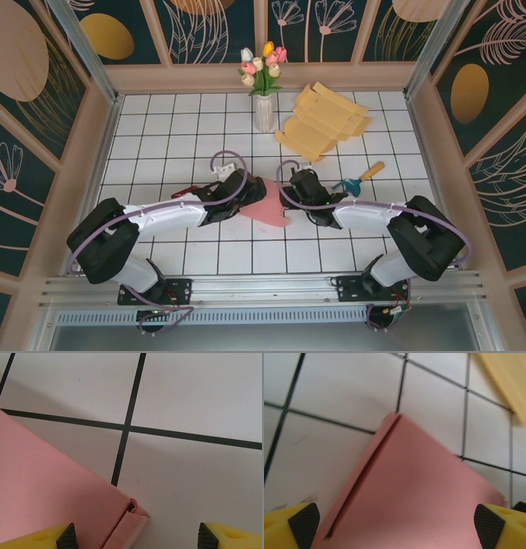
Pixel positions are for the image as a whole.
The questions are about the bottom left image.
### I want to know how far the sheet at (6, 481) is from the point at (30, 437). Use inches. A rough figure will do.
1

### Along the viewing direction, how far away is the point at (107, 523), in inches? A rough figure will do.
4

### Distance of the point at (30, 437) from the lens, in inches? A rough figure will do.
5

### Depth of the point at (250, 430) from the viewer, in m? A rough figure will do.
0.13

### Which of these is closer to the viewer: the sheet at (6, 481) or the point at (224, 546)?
point at (224, 546)

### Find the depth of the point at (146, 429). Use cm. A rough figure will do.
15

